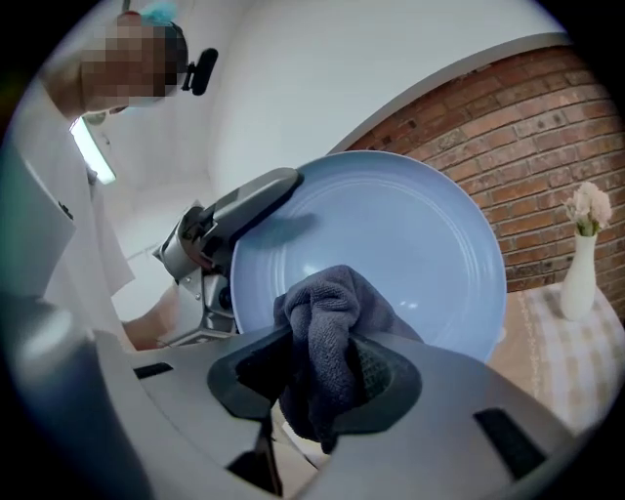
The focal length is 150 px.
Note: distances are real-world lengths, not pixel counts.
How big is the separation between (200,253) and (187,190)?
361.6 centimetres

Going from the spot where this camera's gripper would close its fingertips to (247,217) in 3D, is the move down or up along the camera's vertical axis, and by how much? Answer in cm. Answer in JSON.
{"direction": "up", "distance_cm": 7.9}

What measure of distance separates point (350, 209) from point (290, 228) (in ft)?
0.225

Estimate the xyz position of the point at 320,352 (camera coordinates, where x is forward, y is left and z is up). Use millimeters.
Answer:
(77, -5, -60)

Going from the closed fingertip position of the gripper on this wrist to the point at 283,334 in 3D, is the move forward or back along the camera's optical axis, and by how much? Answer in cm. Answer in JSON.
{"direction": "back", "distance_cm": 2.3}

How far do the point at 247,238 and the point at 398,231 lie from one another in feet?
0.526

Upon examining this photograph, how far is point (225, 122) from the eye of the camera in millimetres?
1171

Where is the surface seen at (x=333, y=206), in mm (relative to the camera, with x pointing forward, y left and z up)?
(160, -23, 48)

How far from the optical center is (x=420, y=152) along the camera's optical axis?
44.6cm

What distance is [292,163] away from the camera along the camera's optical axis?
77.6 centimetres

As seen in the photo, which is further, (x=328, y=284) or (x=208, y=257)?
(x=208, y=257)

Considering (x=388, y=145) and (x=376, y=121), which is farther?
(x=388, y=145)

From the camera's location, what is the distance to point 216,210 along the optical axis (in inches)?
4.22

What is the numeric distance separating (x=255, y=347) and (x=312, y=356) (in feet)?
0.117

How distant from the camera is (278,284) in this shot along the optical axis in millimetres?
140

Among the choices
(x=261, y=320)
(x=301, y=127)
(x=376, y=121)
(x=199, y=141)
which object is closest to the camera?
(x=261, y=320)

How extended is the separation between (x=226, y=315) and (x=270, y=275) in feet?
0.175

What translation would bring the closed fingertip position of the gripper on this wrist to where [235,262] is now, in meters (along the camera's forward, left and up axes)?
(0.015, 0.061, 0.042)

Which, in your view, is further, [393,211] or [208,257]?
[393,211]

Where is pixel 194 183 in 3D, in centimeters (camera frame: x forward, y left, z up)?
(250.6, 252.9, 142.7)

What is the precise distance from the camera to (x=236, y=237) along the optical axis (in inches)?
4.81

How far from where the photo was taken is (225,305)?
107mm

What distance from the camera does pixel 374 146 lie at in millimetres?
567

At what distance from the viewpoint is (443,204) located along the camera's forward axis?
0.130 meters

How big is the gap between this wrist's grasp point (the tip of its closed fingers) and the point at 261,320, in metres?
0.041

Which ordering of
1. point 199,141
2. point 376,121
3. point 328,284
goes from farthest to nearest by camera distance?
point 199,141 > point 376,121 > point 328,284

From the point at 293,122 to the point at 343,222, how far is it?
814mm
